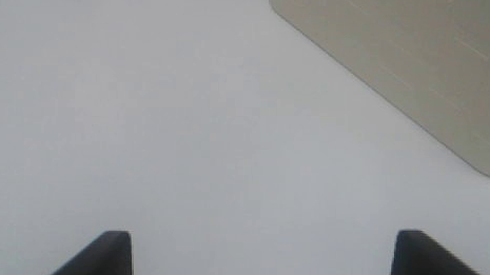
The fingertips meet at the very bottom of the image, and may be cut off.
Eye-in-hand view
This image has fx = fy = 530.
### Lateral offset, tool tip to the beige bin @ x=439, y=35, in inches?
Estimate: 5.0 inches to the right.

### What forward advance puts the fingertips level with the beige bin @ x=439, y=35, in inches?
The beige bin @ x=439, y=35 is 10.0 inches ahead.

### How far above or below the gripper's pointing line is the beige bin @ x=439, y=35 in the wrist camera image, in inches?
Nudge it 0.2 inches up.

